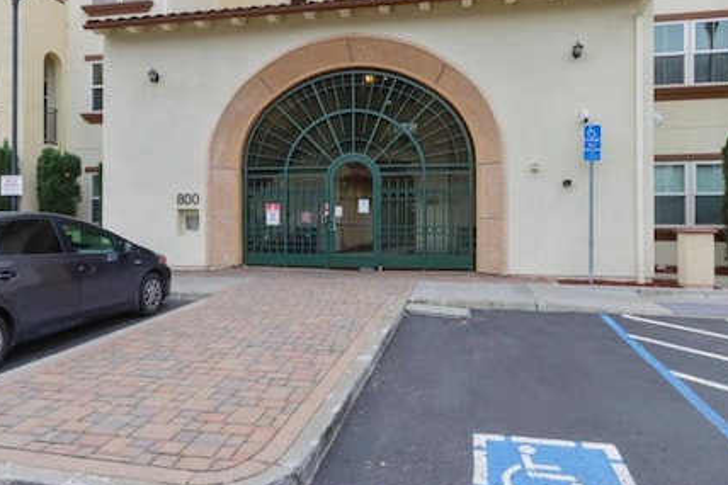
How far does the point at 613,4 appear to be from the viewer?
10825mm

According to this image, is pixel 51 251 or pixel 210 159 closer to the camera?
pixel 51 251

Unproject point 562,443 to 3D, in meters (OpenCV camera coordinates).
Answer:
(1.41, 1.43, 4.05)

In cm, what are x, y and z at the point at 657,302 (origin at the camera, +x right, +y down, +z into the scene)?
(491, 98, 939)

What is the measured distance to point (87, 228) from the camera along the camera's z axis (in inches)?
287

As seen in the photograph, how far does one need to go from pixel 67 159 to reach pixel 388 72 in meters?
10.7

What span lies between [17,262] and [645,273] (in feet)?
34.7

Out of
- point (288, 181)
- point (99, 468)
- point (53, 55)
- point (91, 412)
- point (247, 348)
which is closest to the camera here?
point (99, 468)

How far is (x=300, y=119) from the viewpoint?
41.6 feet

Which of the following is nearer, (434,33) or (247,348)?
(247,348)

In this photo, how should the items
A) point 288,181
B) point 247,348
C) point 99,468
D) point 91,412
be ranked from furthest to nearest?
1. point 288,181
2. point 247,348
3. point 91,412
4. point 99,468

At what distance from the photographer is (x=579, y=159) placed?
11106mm

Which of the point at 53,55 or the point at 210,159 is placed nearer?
the point at 210,159

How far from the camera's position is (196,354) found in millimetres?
5804

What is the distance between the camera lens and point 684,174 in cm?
1408

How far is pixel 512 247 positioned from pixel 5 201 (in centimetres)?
1433

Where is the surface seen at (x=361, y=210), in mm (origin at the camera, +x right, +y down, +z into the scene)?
(-63, -759, 12643)

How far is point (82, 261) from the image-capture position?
22.4 ft

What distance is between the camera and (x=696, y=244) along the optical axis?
10450mm

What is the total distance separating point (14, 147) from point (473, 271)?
10.8 meters

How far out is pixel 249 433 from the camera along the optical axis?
152 inches

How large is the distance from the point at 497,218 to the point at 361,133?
3.56 metres

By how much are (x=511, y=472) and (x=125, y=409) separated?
286 centimetres
